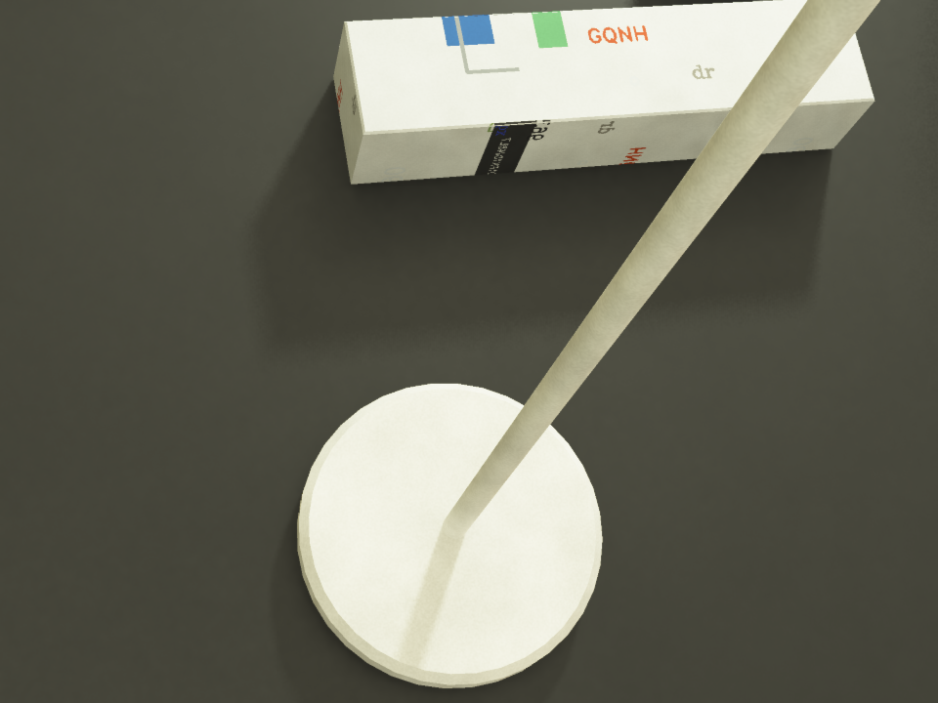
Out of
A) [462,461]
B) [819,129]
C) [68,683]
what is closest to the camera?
[68,683]

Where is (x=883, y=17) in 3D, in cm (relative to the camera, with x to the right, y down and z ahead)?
(17.0, -13.7, 61.6)

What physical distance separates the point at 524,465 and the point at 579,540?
0.102 feet

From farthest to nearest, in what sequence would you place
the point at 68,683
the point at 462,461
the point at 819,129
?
the point at 819,129
the point at 462,461
the point at 68,683

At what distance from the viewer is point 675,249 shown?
27.8 cm

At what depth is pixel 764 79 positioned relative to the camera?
226 millimetres

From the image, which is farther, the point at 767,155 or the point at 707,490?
the point at 767,155

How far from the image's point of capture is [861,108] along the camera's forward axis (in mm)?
558

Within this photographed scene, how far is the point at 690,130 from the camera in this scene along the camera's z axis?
0.550m

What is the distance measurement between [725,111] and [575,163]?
58 millimetres

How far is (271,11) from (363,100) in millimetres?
76

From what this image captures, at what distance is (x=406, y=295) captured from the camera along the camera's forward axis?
21.02 inches

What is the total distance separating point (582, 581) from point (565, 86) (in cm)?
17.3

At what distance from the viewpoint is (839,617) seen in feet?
1.712

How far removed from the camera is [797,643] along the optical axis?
1.692ft

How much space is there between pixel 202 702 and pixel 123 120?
0.208 meters

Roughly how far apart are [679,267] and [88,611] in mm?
244

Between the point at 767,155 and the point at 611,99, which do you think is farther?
the point at 767,155

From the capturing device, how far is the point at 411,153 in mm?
529

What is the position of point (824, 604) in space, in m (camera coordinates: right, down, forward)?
(0.124, 0.088, 0.522)

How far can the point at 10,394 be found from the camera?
0.495 metres

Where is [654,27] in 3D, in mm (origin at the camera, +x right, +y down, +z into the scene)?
(67, -118, 546)
